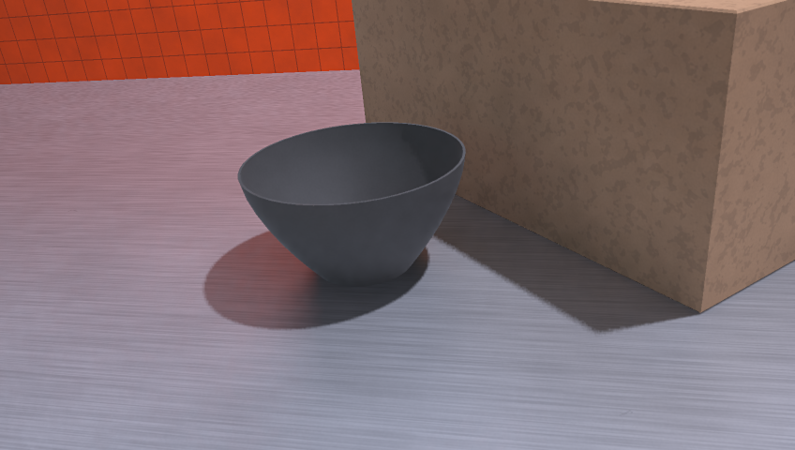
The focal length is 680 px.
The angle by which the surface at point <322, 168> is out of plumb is 24°.
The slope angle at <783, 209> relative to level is 90°.
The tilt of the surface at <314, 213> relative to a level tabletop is 79°.
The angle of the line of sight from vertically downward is 64°.
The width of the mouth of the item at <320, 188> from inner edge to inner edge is 0.093m.
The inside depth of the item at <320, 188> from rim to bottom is 0.047m.
